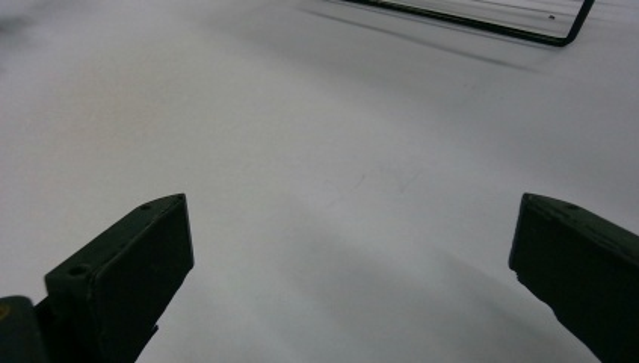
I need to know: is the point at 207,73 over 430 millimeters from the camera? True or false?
false
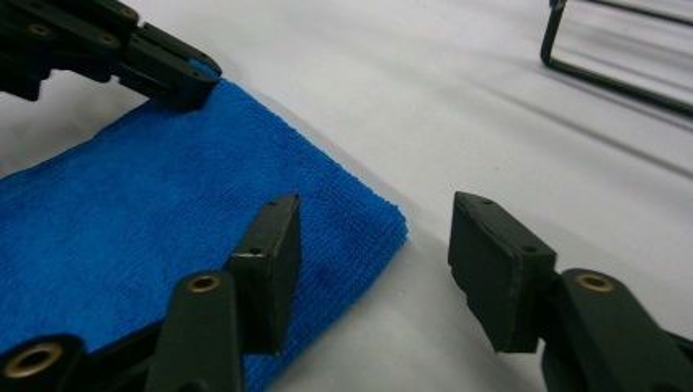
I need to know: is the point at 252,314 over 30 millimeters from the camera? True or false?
true
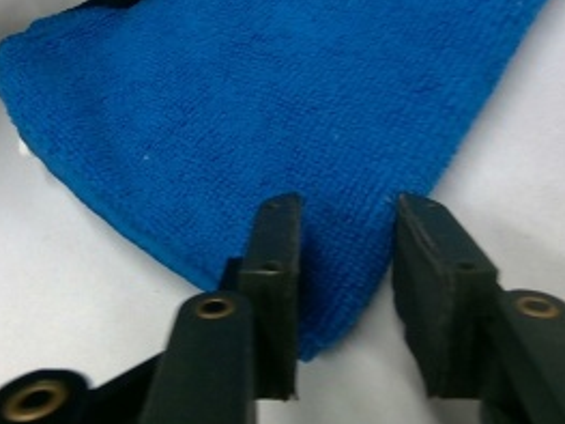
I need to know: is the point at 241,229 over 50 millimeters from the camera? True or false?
true
